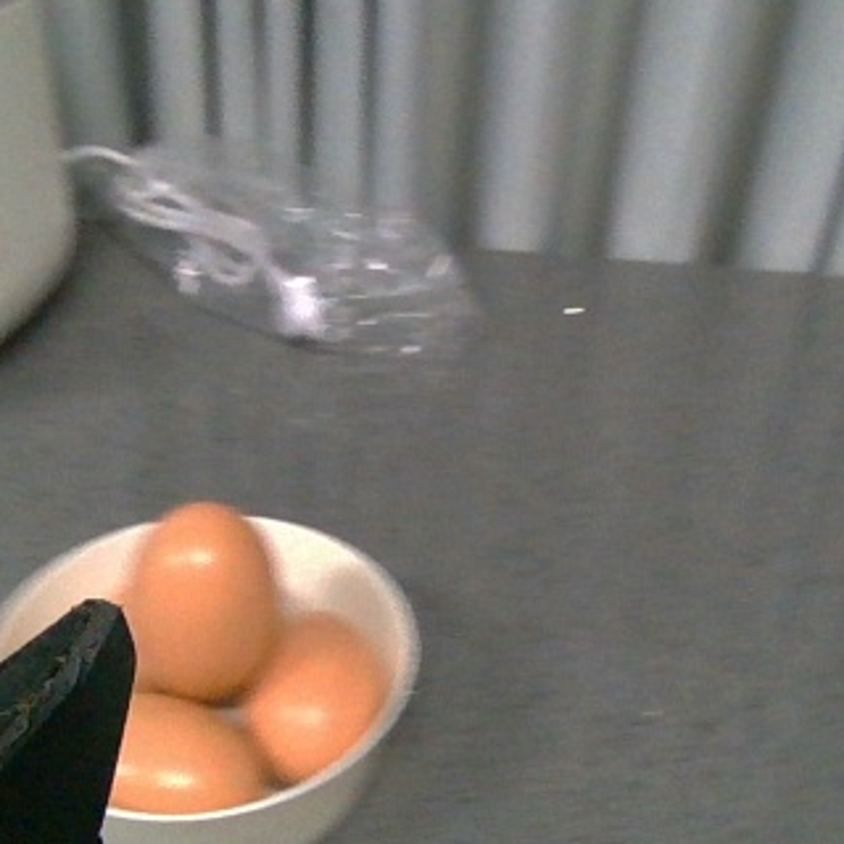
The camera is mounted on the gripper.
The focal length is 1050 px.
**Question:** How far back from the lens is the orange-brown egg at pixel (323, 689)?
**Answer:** approximately 29.6cm

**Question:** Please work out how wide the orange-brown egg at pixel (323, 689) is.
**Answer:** approximately 4.4cm

